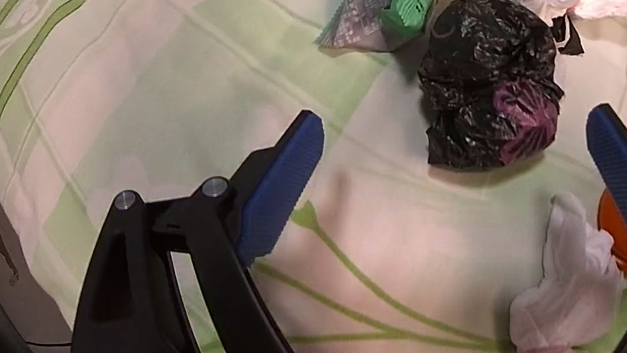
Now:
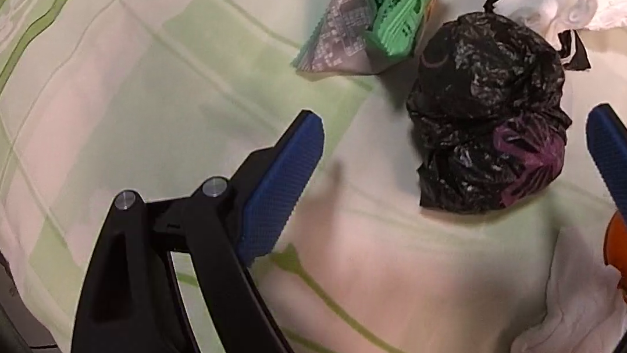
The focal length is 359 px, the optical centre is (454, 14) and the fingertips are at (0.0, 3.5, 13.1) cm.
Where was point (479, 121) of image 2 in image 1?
[481, 84]
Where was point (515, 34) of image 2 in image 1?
[512, 12]
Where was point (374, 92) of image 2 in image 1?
[388, 67]
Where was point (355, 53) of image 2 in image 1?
[372, 32]
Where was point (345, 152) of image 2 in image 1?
[361, 119]
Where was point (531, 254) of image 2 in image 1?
[528, 213]
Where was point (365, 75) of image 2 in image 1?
[381, 52]
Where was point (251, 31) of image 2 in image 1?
[276, 13]
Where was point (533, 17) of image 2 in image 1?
out of view
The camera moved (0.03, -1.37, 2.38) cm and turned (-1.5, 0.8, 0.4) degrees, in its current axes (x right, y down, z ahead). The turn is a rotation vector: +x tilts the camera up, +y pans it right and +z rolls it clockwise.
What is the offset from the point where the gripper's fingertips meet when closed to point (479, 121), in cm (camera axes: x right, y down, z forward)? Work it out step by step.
Same point in image 1: (481, 84)
Lens distortion: small
Corrected for the turn = (481, 84) rotated by (1.5, -0.8, -0.4) degrees = (476, 74)
Parallax in y = 74 - 121 = -47 px
Pixels from centre = 74 - 14 = 60 px
Depth = (focal length * move down - pixels from centre * move ahead) / parallax = (359 * (-1.37) - 60 * 2.38) / (-47) = (-491.83 - 142.8) / (-47) = -634.63 / (-47) = 13.5 cm
Right of the camera ~ 1.0 cm
Down from the camera ~ 4.2 cm
Offset = (right, down, depth) - fingertips = (1.0, 4.2, 13.5) - (0.0, 3.5, 13.1) = (1.0, 0.7, 0.4) cm
Would closing now pinch that exact spot? yes
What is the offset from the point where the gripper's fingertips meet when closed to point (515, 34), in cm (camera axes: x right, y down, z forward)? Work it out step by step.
Same point in image 1: (512, 12)
Lens distortion: small
Corrected for the turn = (512, 12) rotated by (1.5, -0.8, -0.4) degrees = (507, 2)
Parallax in y = 2 - 34 = -32 px
Pixels from centre = 2 - 14 = -12 px
Depth = (focal length * move down - pixels from centre * move ahead) / parallax = (359 * (-1.37) - (-12) * 2.38) / (-32) = (-491.83 - (-28.56)) / (-32) = -463.27 / (-32) = 14.5 cm
Right of the camera = (x - centre x) * depth / focal length = (515 - 454) * 14.5 / 359 = 2.5 cm
Down from the camera = (y - centre y) * depth / focal length = (34 - 14) * 14.5 / 359 = 0.8 cm
Offset = (right, down, depth) - fingertips = (2.5, 0.8, 14.5) - (0.0, 3.5, 13.1) = (2.5, -2.7, 1.4) cm
Would closing now pinch that exact spot? no
